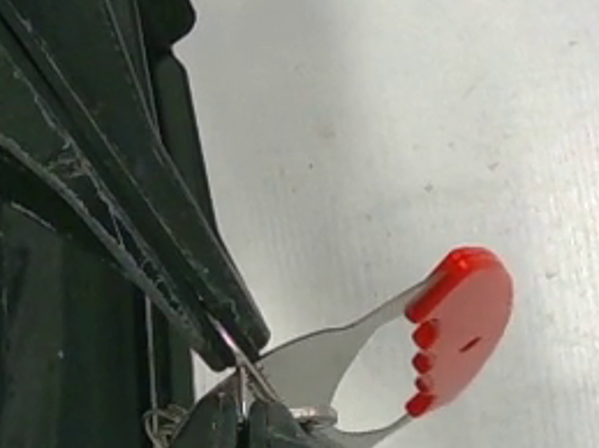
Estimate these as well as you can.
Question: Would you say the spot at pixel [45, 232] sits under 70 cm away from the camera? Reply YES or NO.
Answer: YES

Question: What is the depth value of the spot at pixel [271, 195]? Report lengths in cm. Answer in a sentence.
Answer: From where the picture was taken, the spot at pixel [271, 195] is about 39.5 cm away.

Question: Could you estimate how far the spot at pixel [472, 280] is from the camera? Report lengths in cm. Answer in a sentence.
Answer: From the lens, the spot at pixel [472, 280] is about 21.0 cm away.

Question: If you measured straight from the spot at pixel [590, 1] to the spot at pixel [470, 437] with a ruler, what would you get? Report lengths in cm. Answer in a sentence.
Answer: From the spot at pixel [590, 1] to the spot at pixel [470, 437] it is 18.6 cm.

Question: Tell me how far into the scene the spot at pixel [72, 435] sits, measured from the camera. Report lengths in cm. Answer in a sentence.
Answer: The spot at pixel [72, 435] is at a depth of 38.2 cm.

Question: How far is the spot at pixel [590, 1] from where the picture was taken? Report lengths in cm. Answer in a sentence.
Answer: The z-distance from the camera to the spot at pixel [590, 1] is 38.8 cm.

